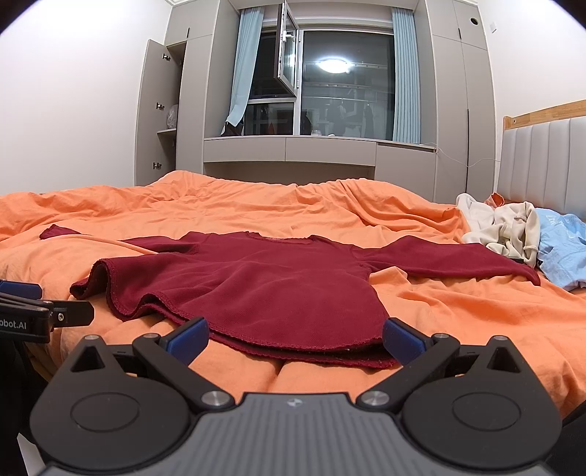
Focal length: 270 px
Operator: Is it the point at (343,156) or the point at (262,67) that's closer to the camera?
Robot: The point at (343,156)
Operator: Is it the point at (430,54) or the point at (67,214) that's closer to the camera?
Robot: The point at (67,214)
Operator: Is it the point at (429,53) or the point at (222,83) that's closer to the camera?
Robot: The point at (429,53)
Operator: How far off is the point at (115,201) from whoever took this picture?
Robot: 0.94 m
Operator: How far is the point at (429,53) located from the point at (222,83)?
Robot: 1.85 m
